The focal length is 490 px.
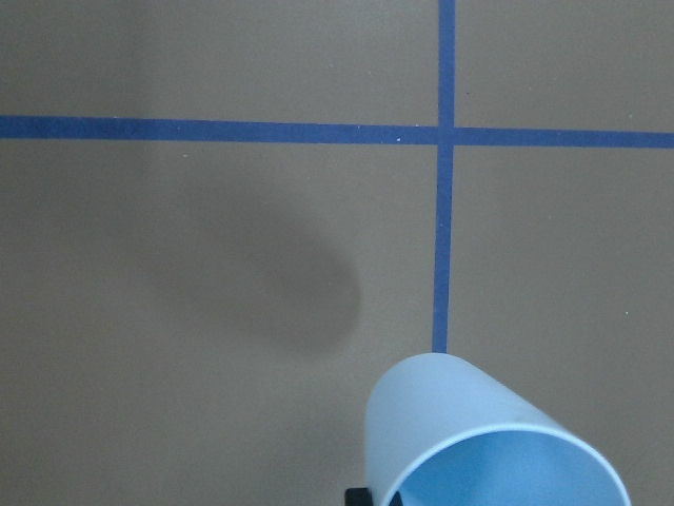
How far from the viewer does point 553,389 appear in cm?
32.0

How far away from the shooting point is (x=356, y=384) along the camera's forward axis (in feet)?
0.924

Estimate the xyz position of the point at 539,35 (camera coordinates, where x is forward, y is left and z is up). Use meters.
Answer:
(0.279, -0.116, 0.126)

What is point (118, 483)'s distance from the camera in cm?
25.4

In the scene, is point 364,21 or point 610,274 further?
point 610,274

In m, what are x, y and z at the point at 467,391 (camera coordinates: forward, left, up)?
(0.177, -0.047, -0.049)

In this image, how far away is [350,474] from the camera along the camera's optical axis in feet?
0.949

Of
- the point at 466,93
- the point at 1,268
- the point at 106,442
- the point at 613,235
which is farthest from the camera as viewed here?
the point at 613,235

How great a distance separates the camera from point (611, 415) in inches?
13.25

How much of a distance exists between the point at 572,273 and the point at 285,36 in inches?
8.76

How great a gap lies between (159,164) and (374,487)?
0.173 m

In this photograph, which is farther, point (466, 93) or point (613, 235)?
point (613, 235)

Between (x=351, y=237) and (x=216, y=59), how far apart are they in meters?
0.112

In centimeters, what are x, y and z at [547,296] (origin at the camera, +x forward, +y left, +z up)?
(30.7, -13.2, -2.6)

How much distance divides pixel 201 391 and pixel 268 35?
185mm

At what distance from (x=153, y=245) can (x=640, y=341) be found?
0.319 metres

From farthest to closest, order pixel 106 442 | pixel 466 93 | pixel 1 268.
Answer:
1. pixel 466 93
2. pixel 106 442
3. pixel 1 268

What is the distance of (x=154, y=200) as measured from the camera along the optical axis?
238 millimetres

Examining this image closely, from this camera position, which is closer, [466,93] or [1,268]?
[1,268]

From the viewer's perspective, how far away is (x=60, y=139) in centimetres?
22.3

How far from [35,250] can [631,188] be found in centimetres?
34.2

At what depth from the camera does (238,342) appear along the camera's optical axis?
0.259 metres

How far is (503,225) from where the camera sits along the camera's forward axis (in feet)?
0.957
